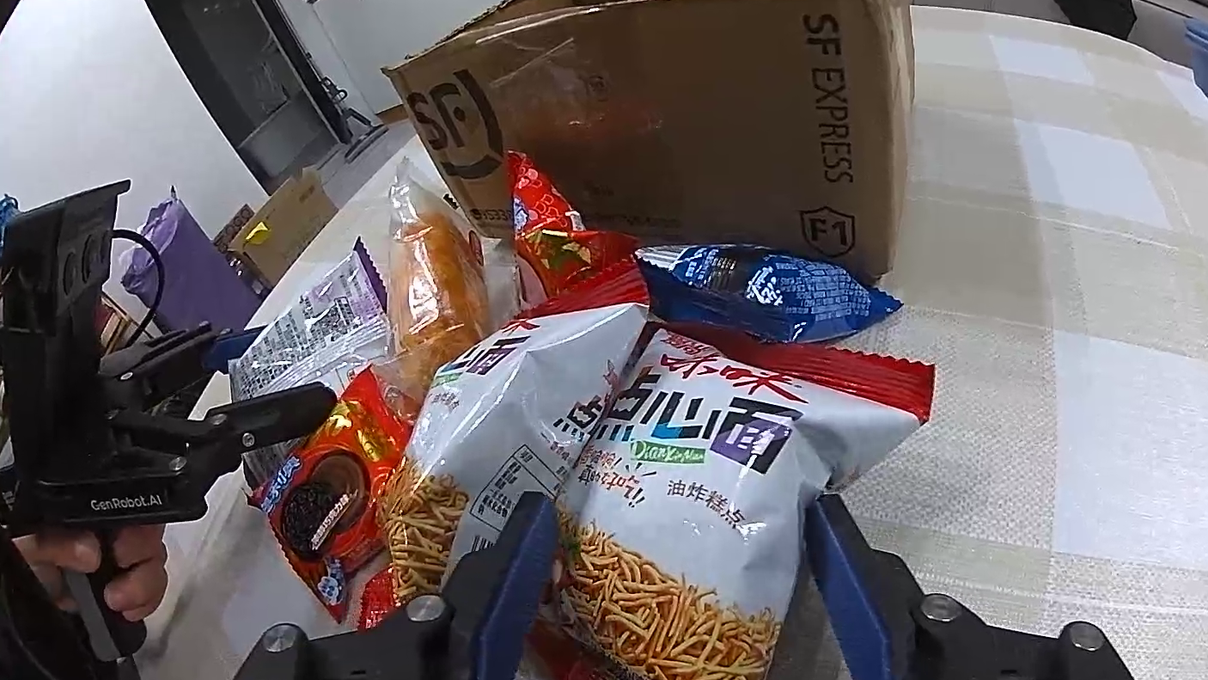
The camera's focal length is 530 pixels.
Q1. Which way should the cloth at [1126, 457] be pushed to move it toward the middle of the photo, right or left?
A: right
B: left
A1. B

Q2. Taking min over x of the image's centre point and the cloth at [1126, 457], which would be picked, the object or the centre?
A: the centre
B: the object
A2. A

